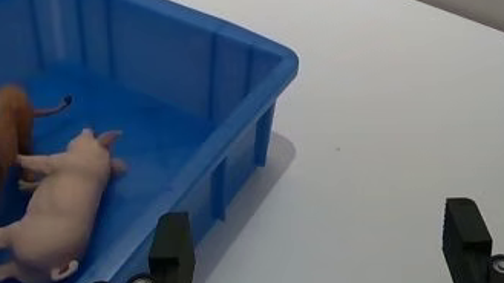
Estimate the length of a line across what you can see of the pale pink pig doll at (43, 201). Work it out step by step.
True size ≈ 7.5 cm
Edge pixels: (6, 279), (74, 138)
Apparent size = √((74 − 6)² + (279 − 138)²) = 157 px
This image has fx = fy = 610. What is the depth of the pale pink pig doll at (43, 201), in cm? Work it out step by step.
Distance from the camera = focal length × true size ÷ apparent size = 610 × 7.5 ÷ 157 = 29.1 cm
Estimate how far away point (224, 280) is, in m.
0.295
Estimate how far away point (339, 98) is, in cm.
42.2
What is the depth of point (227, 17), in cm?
48.5
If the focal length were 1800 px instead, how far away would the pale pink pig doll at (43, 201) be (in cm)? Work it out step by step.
Distance from the camera = focal length × true size ÷ apparent size = 1800 × 7.5 ÷ 157 = 86.0 cm
